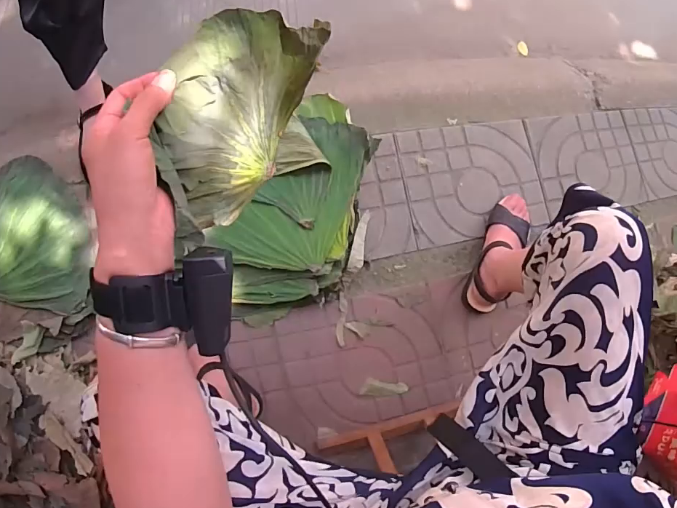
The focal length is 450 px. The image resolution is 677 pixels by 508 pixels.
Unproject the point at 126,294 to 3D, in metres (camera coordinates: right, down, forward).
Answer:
(-0.136, 0.028, 0.259)

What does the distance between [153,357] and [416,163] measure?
2.258 ft

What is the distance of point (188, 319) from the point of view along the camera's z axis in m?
0.287

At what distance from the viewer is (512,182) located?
2.832 ft

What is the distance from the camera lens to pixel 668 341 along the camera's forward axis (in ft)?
2.291

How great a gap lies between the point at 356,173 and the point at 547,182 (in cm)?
43.7

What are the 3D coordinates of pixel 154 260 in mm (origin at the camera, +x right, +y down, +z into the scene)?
(-123, 7, 277)

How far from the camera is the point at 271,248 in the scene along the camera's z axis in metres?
0.750

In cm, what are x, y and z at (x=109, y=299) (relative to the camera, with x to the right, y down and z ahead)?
(-15.1, 3.2, 26.2)

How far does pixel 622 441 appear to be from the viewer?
37.6 cm

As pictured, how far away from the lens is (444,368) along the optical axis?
2.702 feet

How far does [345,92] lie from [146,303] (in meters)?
0.723

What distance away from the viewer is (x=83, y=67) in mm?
666

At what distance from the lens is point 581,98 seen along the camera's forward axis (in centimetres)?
90.9

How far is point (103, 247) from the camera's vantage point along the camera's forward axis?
26.0 cm
